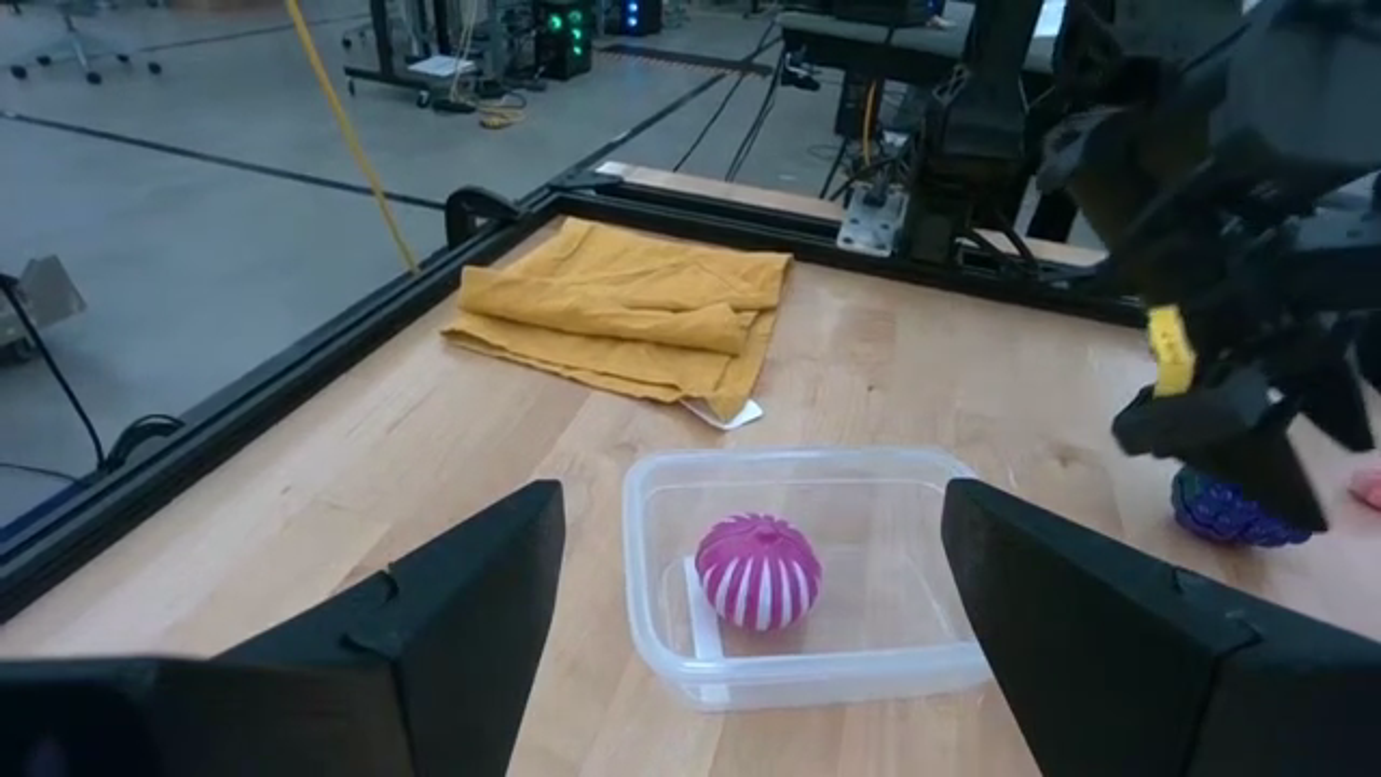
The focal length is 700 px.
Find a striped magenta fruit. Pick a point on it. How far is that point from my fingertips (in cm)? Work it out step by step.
Where the fingertips would meet: at (760, 517), depth ≈ 11.0 cm
Striped magenta fruit: at (756, 557), depth ≈ 30.6 cm
Forward = object depth - fingertip depth = 30.6 - 11.0 = 19.6 cm
Right of the fingertips ≈ 1.6 cm
Down from the fingertips ≈ 5.2 cm
Straight-line distance = √(forward² + right² + down²) = √(19.6² + 1.6² + 5.2²) = 20.3 cm
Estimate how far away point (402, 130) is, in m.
3.70
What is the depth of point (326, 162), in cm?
322.4
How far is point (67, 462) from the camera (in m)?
1.55
